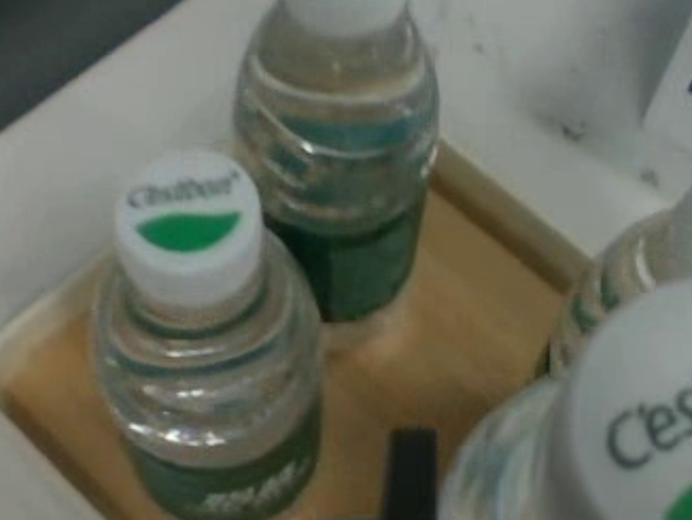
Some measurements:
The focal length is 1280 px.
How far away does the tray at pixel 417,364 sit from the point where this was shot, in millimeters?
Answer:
Its depth is about 454 mm.
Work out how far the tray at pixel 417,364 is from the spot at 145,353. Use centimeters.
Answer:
roughly 17.6 cm
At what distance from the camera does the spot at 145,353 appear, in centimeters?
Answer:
It's roughly 29.3 cm from the lens.
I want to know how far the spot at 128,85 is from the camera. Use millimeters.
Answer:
It's 502 mm away.
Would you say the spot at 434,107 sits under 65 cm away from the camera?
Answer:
yes
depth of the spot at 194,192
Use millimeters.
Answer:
267 mm or so.
